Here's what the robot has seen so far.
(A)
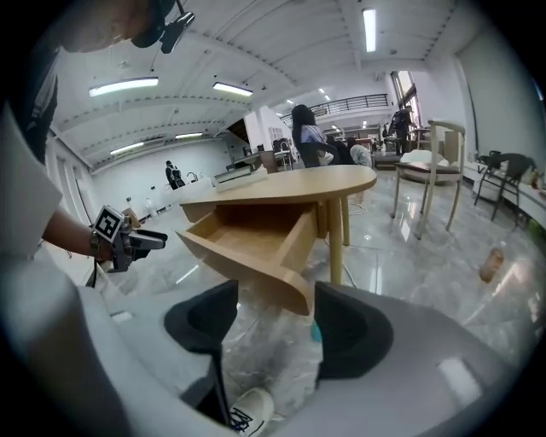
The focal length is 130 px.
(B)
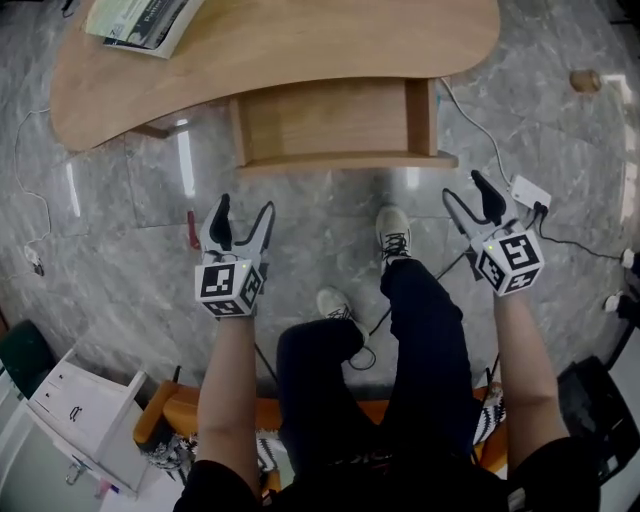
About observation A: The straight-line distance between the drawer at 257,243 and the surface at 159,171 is 20.6ft.
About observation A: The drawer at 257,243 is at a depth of 1.0ft.
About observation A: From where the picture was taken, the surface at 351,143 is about 6.0ft away.
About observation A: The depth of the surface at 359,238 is 2.4ft.
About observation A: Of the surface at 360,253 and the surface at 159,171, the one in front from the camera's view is the surface at 360,253.
